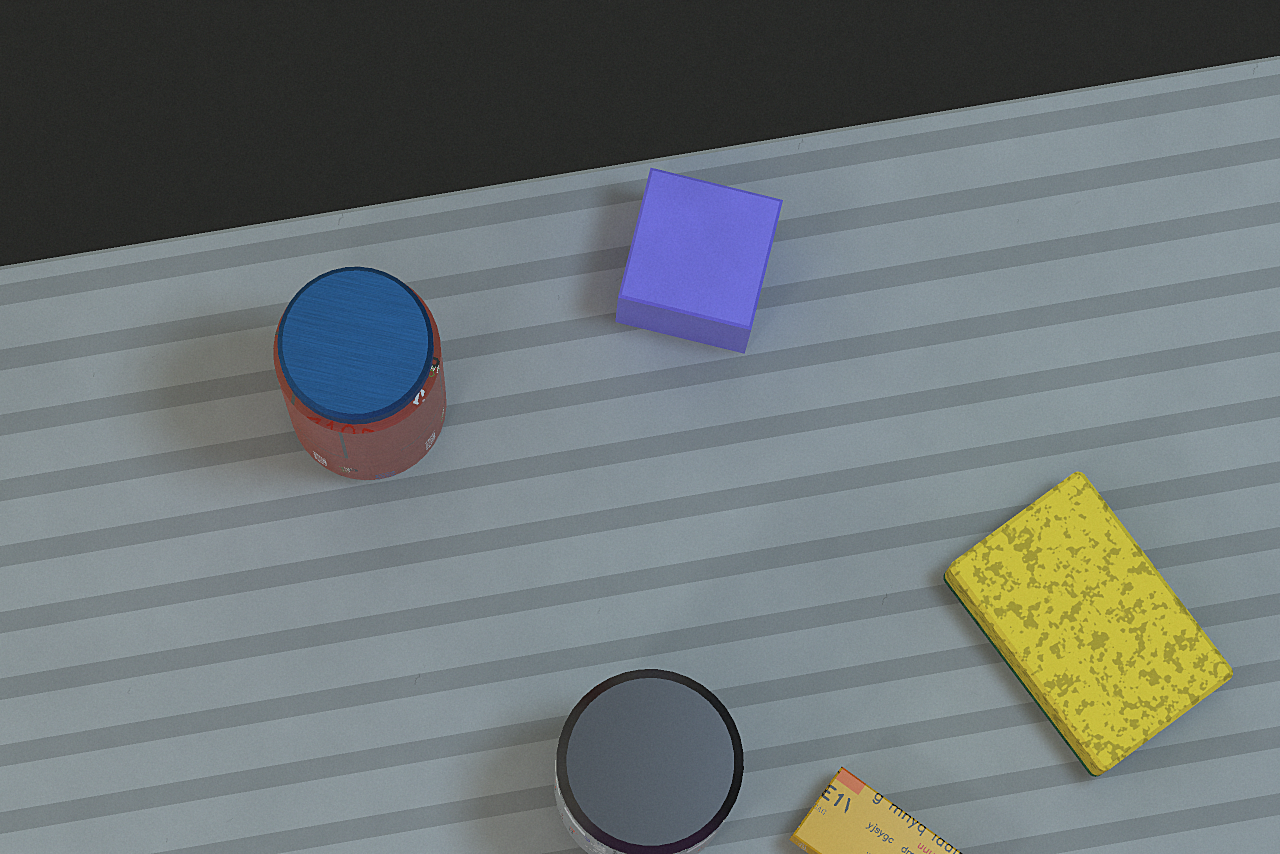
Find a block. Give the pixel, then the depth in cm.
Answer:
[697,260], 179.5 cm

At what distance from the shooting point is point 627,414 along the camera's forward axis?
1841mm

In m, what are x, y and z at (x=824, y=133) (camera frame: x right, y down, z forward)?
(0.079, -0.126, 1.863)

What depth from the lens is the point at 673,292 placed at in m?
1.79

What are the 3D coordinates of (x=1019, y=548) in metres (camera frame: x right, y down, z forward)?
(0.157, 0.050, 1.801)

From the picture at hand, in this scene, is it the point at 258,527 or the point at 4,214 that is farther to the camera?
the point at 4,214

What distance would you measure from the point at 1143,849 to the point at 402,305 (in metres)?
0.40

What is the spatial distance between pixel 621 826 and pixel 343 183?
1.04 meters

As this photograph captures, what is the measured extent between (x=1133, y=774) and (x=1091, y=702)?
0.05 meters

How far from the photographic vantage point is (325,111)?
2692 millimetres

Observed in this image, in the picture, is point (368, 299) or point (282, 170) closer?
point (368, 299)

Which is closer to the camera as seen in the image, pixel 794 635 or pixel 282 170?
pixel 794 635

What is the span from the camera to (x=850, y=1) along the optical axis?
2.71 meters

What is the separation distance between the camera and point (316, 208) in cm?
268.2

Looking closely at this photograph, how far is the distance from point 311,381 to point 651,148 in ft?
3.36

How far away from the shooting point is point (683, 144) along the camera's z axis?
2695 millimetres

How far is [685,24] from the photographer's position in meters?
2.71

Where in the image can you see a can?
(647, 765)

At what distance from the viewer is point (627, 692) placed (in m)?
1.71
